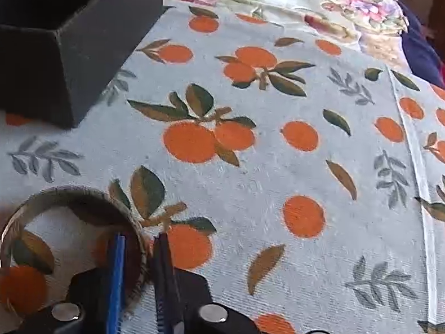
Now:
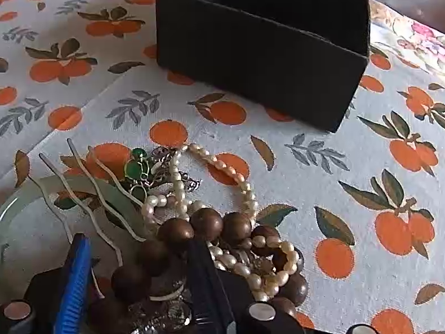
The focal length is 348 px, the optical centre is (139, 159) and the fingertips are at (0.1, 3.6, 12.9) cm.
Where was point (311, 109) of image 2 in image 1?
[44, 106]
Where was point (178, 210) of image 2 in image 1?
out of view
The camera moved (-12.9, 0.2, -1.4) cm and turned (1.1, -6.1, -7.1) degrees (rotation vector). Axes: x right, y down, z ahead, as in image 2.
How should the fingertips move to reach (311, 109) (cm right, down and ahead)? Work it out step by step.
In image 1: (44, 106)
Lens distortion: too large to triangulate
Estimated depth ≈ 18.5 cm
Right of the camera ≈ 10.1 cm
Down from the camera ≈ -2.9 cm
Offset = (right, down, depth) − fingertips = (10.1, -2.9, 18.5) − (0.1, 3.6, 12.9) = (10.0, -6.5, 5.6) cm
Between the fingers? no
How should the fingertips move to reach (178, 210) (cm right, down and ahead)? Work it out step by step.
In image 1: out of view, so can't triangulate
Estimated depth ≈ 15.2 cm
Right of the camera = (x − centre x) × depth / focal length = (178 − 139) × 15.2 / 348 = 1.7 cm
Down from the camera = (y − centre y) × depth / focal length = (210 − 159) × 15.2 / 348 = 2.2 cm
Offset = (right, down, depth) − fingertips = (1.7, 2.2, 15.2) − (0.1, 3.6, 12.9) = (1.6, -1.4, 2.3) cm
Between the fingers? no
